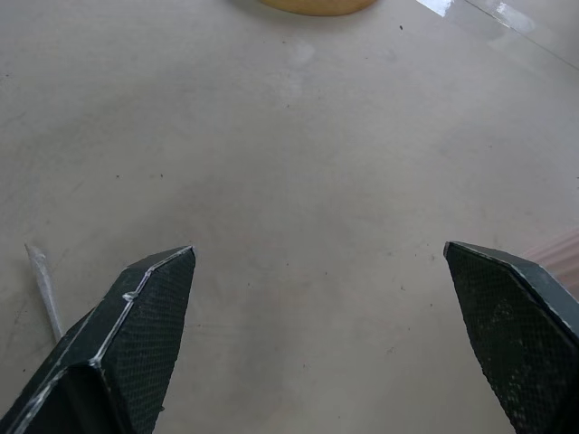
Give me the depth of the spot at pixel (308, 311). Tell me briefly.
Maybe 13.6 centimeters.
Give me the depth of the spot at pixel (204, 228). Tell me briefly.
Maybe 14.5 centimeters.
Give me the depth of the spot at pixel (128, 324). Tell me briefly.
Maybe 6.4 centimeters.
Give me the depth of the spot at pixel (273, 320). Tell me briefly.
Maybe 13.2 centimeters.
